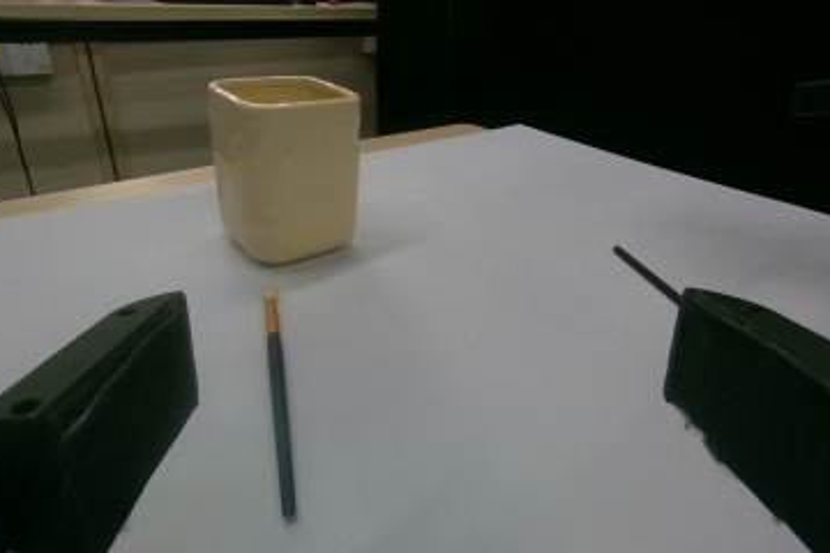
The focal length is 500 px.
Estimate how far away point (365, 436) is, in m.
0.221
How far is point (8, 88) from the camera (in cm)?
116.5
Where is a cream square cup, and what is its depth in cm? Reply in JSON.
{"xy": [284, 118], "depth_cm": 28.7}
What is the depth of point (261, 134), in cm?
28.7
